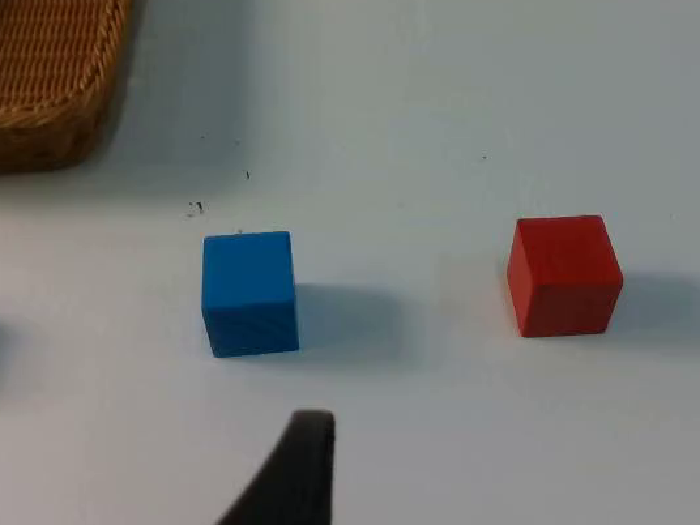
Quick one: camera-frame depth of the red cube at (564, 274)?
Looks like 425 mm.
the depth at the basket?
The camera is 627 mm from the basket.
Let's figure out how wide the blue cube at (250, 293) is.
I'd say 49 mm.
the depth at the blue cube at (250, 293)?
Around 420 mm.
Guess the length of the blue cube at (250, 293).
About 69 mm.
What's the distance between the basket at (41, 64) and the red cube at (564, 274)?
Roughly 442 mm in a straight line.
